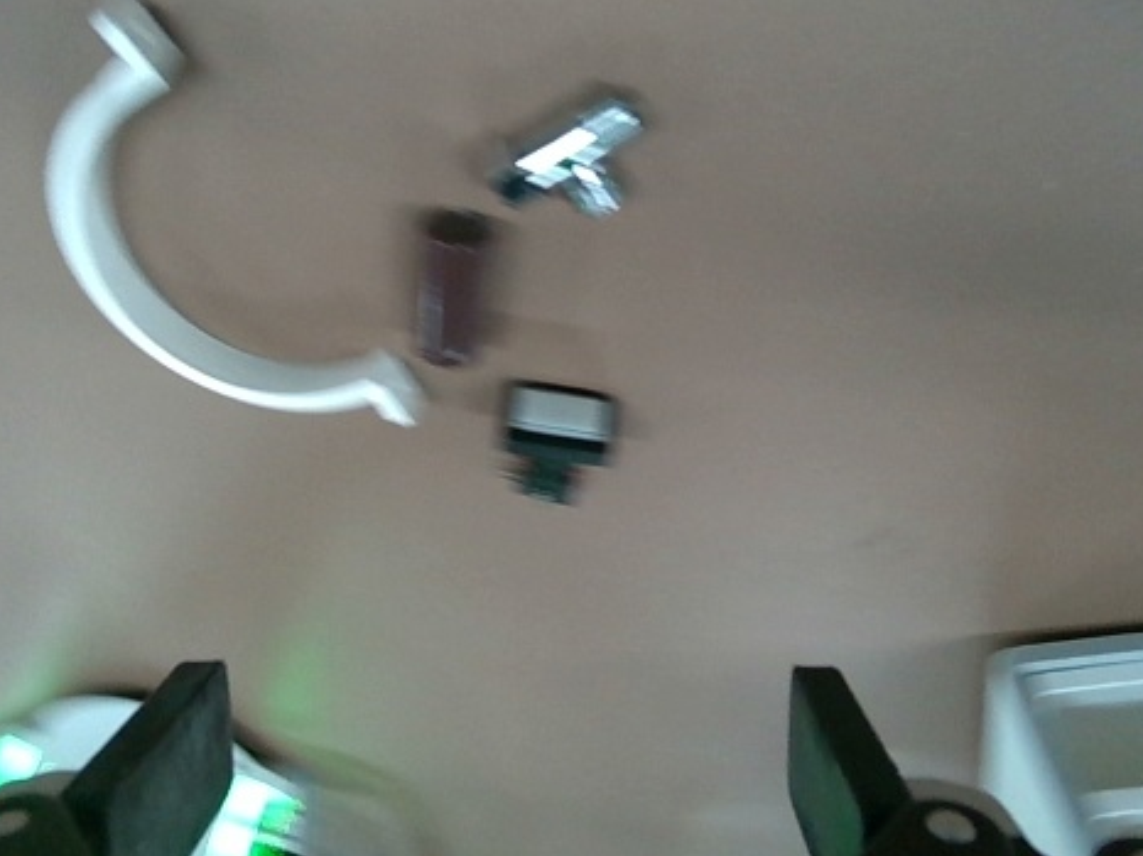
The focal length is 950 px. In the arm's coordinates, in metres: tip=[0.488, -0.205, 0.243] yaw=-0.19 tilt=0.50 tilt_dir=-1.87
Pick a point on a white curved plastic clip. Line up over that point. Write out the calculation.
White curved plastic clip: pixel (91, 244)
Spot straight below the gripper: (573, 178)
Error right in the image ~ -0.199 m
Error up in the image ~ -0.029 m
Image right, in the arm's axes = (cos(yaw), sin(yaw)) = (cos(-0.19), sin(-0.19)) = (0.982, -0.189)
Image up, in the arm's axes = (-sin(yaw), cos(yaw)) = (0.189, 0.982)
Move = error right * image right + error up * image up = -0.199 * (0.982, -0.189) + (-0.029) * (0.189, 0.982) = (-0.201, 0.009) m
New position = tip + move = (0.488, -0.205) + (-0.201, 0.009) = (0.287, -0.196) m
Distance to move = sqrt((-0.201)**2 + 0.009**2) = 0.201 m
Lined up to begin with (within 0.02 m)? 0.201 >= 0.02, so no
